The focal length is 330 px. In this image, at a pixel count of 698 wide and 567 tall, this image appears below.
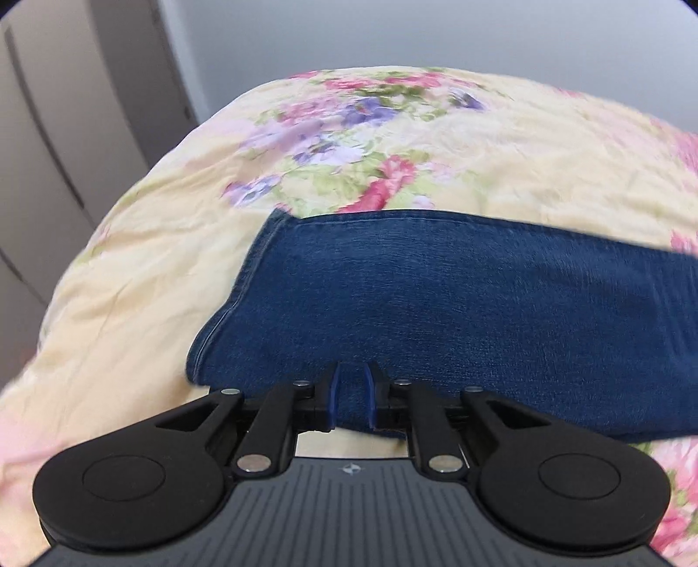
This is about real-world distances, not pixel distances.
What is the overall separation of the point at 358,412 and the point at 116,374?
183mm

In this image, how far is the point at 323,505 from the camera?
0.05m

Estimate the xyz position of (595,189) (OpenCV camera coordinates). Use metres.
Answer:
(0.296, -0.125, 0.298)

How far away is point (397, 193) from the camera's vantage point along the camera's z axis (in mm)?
301

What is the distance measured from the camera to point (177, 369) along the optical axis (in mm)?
205

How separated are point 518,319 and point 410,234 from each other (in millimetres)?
109

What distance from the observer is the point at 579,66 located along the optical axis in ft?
3.56

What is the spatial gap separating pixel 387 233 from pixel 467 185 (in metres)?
0.11

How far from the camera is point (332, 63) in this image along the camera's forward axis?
64.74 inches

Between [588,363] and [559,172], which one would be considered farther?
[559,172]

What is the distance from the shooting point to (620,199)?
28.3 centimetres

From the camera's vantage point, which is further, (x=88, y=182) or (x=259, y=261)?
(x=88, y=182)

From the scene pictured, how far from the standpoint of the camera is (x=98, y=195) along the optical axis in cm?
109.9

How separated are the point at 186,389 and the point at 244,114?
1.620 feet

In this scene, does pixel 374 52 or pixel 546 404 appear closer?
pixel 546 404

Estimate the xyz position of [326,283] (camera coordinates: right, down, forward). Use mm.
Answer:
(-18, -7, 244)

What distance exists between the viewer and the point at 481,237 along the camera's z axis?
254mm

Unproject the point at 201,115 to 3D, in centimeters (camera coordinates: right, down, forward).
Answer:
(-119.9, -142.6, 215.8)

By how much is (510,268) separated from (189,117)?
8.660 ft

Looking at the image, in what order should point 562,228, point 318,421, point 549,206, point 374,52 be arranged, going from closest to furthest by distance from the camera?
point 318,421, point 562,228, point 549,206, point 374,52

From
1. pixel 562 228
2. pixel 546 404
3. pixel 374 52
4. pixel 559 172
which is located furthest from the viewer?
pixel 374 52

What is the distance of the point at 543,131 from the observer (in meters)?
0.39

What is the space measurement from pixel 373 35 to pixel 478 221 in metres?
1.82
